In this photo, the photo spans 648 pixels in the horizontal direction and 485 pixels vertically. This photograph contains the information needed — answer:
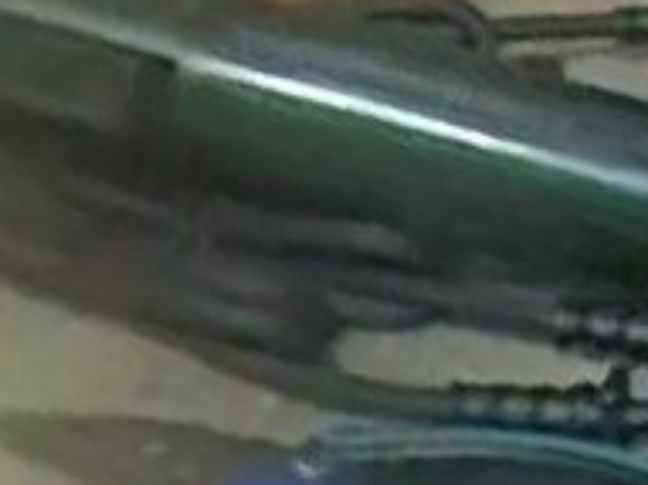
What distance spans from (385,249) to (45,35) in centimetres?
8.3

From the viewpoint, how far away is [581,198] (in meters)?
0.43

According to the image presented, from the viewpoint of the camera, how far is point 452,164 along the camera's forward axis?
43.6 cm

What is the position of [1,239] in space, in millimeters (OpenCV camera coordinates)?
(-73, -1, 472)

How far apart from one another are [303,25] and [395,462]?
0.10 meters

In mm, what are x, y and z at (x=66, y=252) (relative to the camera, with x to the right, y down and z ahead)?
(-57, 2, 466)

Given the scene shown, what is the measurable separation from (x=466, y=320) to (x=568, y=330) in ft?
0.07

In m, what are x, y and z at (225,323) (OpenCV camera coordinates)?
(-0.022, 0.018, 0.457)

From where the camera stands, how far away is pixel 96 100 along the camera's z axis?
0.43m

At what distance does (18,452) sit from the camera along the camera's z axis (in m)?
0.42

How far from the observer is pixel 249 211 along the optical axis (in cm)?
44.9

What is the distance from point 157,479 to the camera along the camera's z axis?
1.328 feet

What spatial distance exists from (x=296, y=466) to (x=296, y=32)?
0.10 m

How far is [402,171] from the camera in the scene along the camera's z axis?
0.44m

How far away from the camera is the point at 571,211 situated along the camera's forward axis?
16.97 inches

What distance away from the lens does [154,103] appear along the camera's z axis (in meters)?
0.43

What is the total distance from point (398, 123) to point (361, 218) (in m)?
0.02
